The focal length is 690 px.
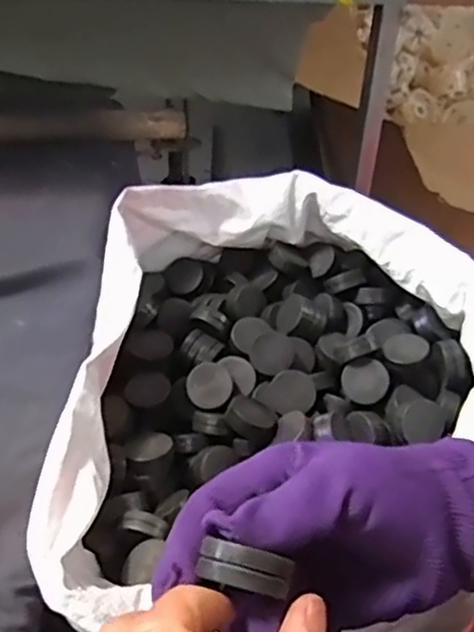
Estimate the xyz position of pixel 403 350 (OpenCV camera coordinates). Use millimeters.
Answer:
(118, 25, 487)

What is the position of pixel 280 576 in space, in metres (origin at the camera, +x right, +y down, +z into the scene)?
(0.015, 0.088, 0.232)

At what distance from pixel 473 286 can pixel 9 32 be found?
20.32 inches

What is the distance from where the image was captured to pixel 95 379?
0.43m

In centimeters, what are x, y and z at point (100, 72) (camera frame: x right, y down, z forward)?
(-14.5, -25.7, 72.3)

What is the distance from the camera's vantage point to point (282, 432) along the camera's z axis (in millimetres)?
473

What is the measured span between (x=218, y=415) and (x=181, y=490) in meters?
0.06

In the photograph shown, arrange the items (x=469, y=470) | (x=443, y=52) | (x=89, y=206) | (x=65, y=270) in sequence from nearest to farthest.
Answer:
(x=469, y=470) → (x=65, y=270) → (x=89, y=206) → (x=443, y=52)

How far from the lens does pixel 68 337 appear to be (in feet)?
1.59

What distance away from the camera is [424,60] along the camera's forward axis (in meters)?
1.28

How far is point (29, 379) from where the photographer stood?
18.12 inches

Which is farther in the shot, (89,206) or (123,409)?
(89,206)

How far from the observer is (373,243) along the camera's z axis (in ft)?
1.73

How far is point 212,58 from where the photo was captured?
28.73 inches

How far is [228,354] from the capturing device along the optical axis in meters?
0.52

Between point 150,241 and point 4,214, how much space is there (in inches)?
5.14

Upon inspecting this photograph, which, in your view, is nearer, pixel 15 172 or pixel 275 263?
pixel 275 263

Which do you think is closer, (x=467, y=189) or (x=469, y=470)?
(x=469, y=470)

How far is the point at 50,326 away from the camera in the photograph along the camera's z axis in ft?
1.60

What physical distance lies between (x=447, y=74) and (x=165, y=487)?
1.04 meters

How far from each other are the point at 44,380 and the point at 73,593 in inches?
6.57

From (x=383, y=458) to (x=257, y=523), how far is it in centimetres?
6.5

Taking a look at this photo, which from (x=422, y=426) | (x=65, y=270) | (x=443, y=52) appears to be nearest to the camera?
(x=422, y=426)
